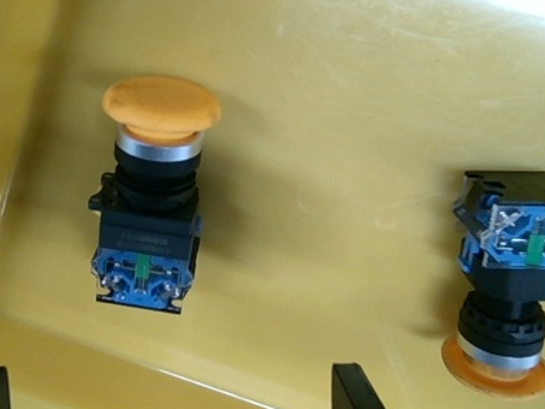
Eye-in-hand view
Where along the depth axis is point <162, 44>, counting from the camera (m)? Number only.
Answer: 0.183
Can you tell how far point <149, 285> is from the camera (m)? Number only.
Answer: 0.195
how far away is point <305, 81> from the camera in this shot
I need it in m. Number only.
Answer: 0.193
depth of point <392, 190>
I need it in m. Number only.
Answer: 0.213
